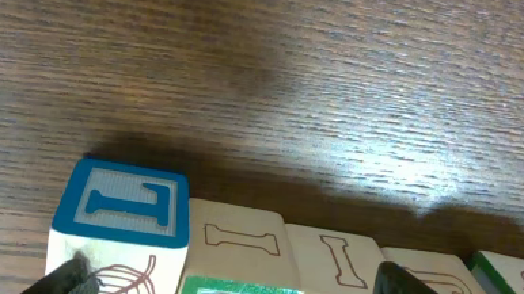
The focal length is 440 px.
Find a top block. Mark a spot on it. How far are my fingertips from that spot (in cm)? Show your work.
Where the fingertips would meet: at (228, 283), depth ≈ 9.5 cm
Top block: at (122, 205), depth ≈ 10.4 cm
Ahead = object depth - fingertip depth = 10.4 - 9.5 = 0.9 cm
Right of the fingertips ≈ -2.5 cm
Down from the fingertips ≈ -1.5 cm
Total distance = √(ahead² + right² + down²) = √(0.9² + (-2.5)² + (-1.5)²) = 3.1 cm
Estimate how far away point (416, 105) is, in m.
0.120
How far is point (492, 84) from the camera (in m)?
0.119
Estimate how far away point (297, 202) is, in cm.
13.1
